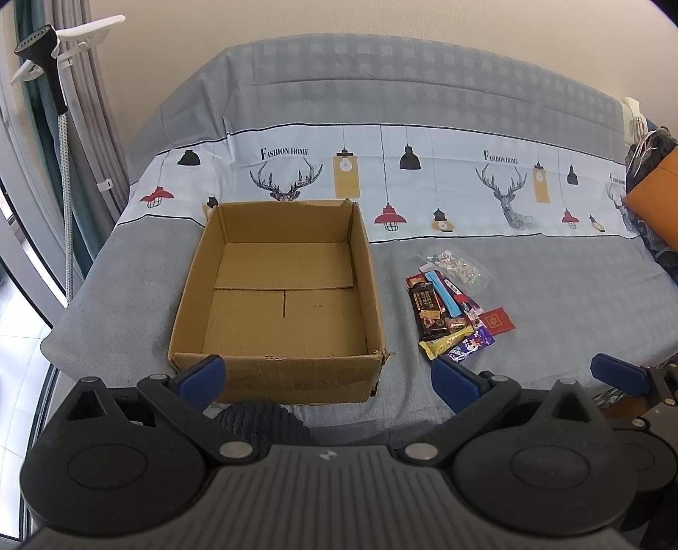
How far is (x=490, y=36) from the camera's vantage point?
0.657 m

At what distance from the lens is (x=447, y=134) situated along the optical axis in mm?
748

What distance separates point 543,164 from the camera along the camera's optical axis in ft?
2.561

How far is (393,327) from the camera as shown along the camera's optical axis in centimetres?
56.1

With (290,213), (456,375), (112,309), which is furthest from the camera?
(290,213)

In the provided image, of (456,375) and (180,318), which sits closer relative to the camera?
(456,375)

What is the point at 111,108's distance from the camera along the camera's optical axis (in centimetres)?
77.6

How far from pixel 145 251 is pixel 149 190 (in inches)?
7.75

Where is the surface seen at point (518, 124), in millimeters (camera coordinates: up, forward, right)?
(485, 741, 565)

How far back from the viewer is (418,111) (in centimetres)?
72.7

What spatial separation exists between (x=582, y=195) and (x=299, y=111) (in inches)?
37.48

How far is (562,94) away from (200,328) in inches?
48.33

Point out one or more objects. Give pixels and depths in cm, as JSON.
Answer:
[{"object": "bed", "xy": [529, 296], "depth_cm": 60.3}, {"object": "open cardboard box", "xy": [276, 376], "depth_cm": 40.4}]

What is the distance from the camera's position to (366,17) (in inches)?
25.90

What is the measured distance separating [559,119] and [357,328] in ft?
3.153

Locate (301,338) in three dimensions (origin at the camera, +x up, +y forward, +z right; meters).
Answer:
(-0.091, 0.522, -0.050)

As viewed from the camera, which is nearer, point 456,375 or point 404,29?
point 456,375

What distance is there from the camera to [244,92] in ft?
2.209
